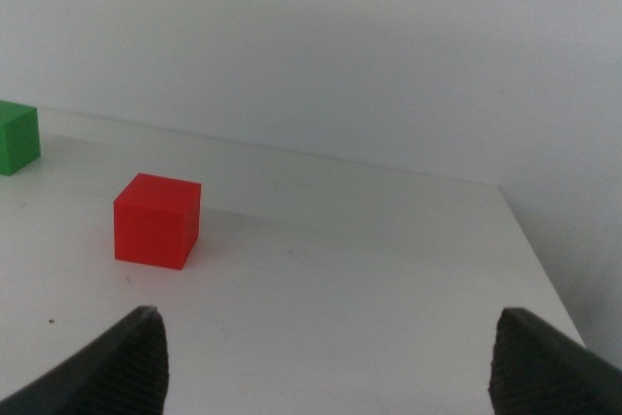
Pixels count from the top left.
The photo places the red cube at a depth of 39.4 centimetres.
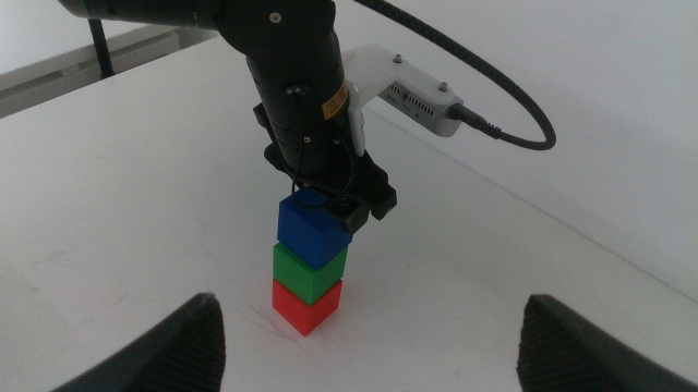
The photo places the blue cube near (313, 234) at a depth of 39.9 centimetres.
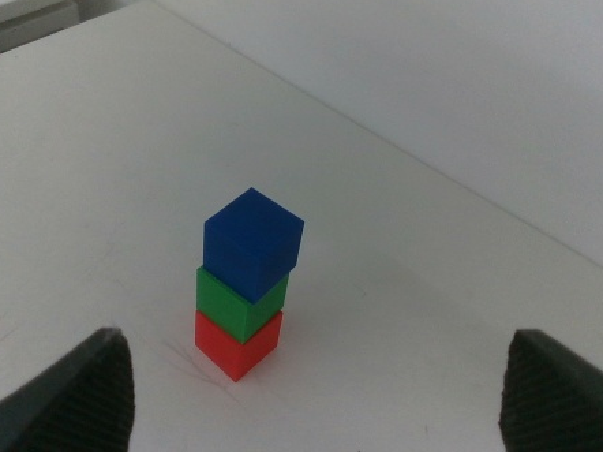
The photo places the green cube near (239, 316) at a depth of 44.9 centimetres.
